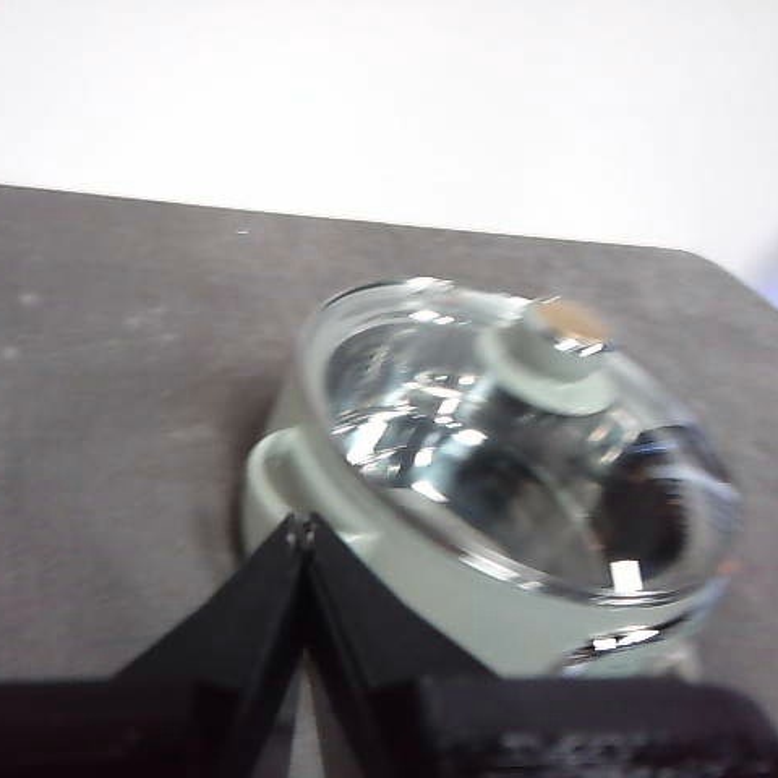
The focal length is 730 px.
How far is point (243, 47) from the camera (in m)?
0.706
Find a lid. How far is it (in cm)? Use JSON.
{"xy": [482, 436], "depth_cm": 49.4}
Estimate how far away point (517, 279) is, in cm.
86.5
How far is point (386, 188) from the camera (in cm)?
86.7
